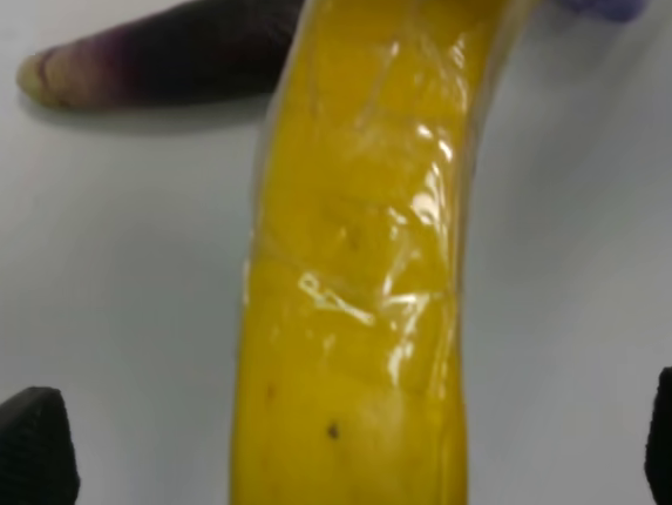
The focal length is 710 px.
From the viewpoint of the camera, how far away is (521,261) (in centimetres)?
30.6

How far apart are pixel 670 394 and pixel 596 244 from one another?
201mm

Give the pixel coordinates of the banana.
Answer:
(359, 310)

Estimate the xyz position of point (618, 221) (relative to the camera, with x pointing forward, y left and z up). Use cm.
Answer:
(30.2, -11.9, 1.3)

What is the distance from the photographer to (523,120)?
0.31 meters

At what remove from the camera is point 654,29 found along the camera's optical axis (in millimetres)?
308

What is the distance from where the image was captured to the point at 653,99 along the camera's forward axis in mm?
305

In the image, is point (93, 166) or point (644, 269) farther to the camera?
point (93, 166)

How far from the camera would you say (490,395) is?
0.30 meters

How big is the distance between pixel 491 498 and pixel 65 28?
0.29 metres

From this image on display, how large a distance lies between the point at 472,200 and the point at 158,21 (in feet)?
0.50

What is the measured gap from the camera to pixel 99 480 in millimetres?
322

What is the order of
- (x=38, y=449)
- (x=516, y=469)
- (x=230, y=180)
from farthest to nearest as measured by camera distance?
(x=230, y=180)
(x=516, y=469)
(x=38, y=449)

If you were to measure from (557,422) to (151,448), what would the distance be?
17.6 cm

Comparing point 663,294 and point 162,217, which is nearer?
point 663,294

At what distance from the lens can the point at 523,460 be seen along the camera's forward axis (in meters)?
0.29

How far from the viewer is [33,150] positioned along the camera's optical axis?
34.4cm

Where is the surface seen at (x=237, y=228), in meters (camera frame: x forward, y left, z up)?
(0.325, 0.045, 0.011)
